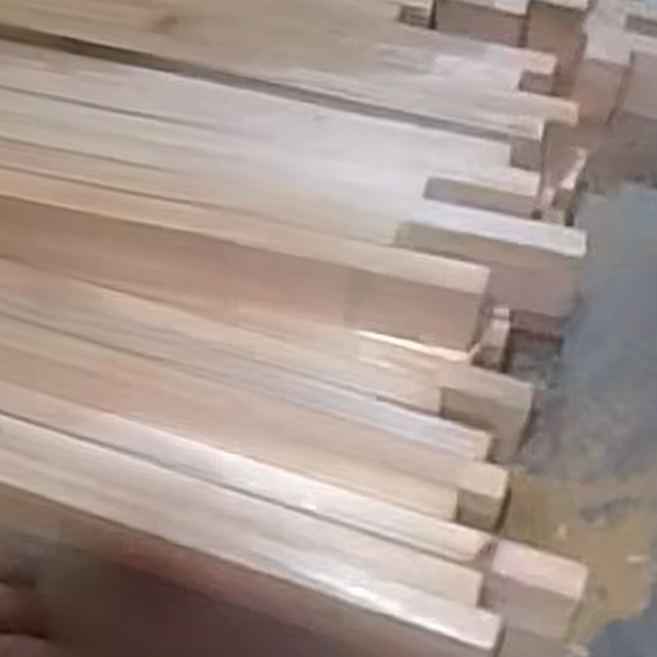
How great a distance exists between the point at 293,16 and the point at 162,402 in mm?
277

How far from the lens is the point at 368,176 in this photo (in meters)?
0.688

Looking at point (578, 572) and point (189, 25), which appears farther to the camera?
point (189, 25)

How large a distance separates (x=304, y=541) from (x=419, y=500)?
0.215 feet

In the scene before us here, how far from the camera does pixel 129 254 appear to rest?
0.682 metres

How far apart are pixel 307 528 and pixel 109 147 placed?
24.6cm

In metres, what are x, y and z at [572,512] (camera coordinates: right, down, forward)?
(0.140, 0.105, 0.703)

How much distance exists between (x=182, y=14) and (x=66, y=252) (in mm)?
184

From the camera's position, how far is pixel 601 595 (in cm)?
67.4

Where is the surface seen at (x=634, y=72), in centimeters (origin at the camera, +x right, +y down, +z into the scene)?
(22.2, -18.6, 86.3)

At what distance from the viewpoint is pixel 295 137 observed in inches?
27.78

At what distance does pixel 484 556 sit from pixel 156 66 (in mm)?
351

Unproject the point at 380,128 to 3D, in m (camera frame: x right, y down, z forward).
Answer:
(0.031, -0.120, 0.713)

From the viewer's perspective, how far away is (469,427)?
663 mm

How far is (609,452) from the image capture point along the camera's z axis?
0.723m

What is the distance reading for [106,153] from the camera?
0.686 meters

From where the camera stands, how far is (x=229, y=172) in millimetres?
686

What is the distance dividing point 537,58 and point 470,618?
0.348 m

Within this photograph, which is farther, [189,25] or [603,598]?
[189,25]

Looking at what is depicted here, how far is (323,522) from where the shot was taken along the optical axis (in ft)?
2.060

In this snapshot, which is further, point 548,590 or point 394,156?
point 394,156
